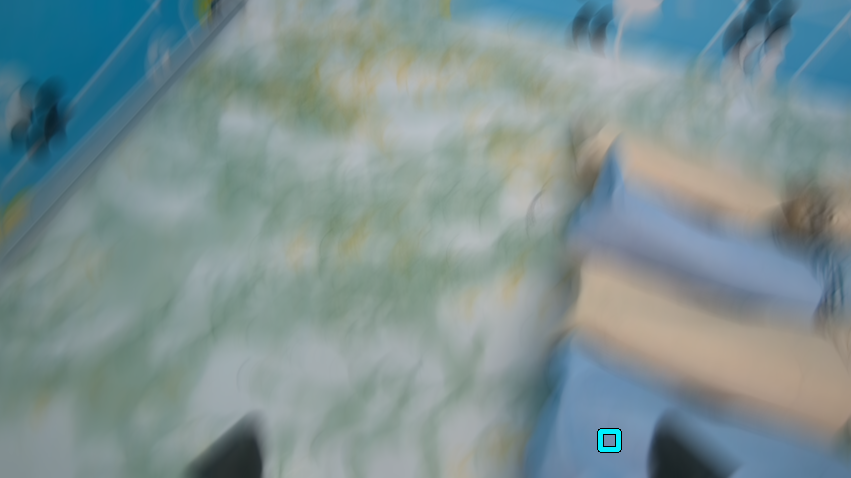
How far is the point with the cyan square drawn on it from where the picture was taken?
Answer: 19.5 centimetres.
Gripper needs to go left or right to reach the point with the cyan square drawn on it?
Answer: Right.
